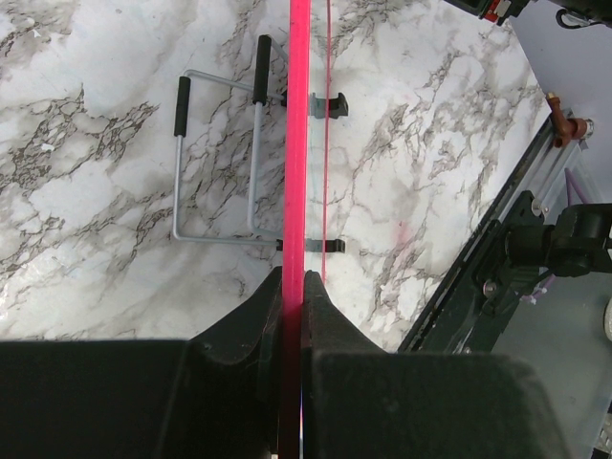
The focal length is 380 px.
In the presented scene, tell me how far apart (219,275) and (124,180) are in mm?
116

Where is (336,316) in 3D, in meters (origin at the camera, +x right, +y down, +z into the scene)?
(0.007, 0.022, 0.098)

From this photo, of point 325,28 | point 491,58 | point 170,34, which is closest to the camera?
point 170,34

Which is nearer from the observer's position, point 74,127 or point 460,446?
point 460,446

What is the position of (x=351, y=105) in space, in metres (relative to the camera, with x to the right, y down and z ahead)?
(0.050, -0.149, 0.435)

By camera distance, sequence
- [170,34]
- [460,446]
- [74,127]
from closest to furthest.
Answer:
[460,446], [74,127], [170,34]

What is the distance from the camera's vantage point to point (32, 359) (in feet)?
0.113

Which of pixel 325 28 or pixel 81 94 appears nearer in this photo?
pixel 81 94

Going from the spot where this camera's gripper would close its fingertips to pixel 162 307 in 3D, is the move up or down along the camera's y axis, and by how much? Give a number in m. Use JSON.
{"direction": "down", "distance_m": 0.045}

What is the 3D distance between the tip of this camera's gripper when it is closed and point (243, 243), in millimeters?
216

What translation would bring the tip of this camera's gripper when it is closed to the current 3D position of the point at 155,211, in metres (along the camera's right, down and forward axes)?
(-0.126, -0.038, 0.173)

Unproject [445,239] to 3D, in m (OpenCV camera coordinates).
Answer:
(0.187, 0.007, 0.511)

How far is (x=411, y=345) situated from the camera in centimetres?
47.5

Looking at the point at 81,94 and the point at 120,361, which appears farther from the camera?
the point at 81,94

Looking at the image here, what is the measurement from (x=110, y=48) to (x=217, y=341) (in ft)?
1.060

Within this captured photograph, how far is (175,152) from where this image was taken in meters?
0.333

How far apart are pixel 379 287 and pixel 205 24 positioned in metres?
0.334

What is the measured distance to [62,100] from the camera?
28.9cm

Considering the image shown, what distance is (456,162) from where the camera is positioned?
528 mm

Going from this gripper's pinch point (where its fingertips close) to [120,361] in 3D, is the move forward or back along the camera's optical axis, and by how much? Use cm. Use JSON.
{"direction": "back", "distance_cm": 11.5}

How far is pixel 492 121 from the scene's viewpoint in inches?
22.60

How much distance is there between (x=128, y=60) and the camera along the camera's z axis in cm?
31.4

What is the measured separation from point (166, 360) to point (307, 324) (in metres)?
0.060

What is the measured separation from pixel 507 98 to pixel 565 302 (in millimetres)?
378

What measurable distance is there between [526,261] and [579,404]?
36.1cm

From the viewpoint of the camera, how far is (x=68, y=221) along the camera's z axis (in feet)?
0.950

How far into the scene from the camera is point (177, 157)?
33.1 cm
